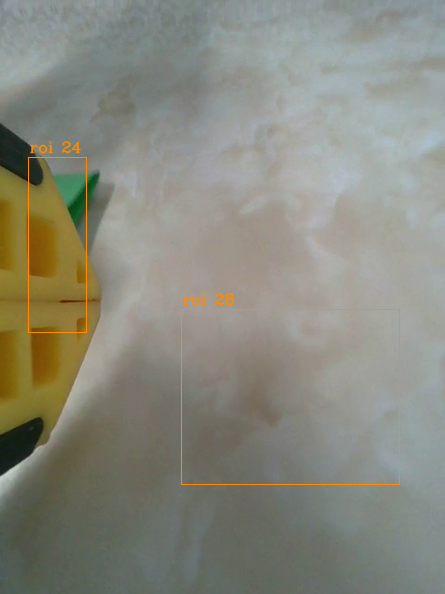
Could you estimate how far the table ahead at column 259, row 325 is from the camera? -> 0.109 m from the camera.
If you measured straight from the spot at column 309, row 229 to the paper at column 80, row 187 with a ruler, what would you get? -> It comes to 0.097 m.
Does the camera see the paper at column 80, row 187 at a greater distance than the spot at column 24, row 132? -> No
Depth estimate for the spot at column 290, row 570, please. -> Close to 0.070 m.
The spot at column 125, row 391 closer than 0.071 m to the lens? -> No
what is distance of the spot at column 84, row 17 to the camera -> The spot at column 84, row 17 sits about 0.423 m away.
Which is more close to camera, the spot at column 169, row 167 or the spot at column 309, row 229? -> the spot at column 309, row 229
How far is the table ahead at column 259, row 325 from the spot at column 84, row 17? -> About 0.490 m apart.
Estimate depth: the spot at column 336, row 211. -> Roughly 0.143 m.
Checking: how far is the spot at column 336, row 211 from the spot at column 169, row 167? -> Approximately 0.083 m.
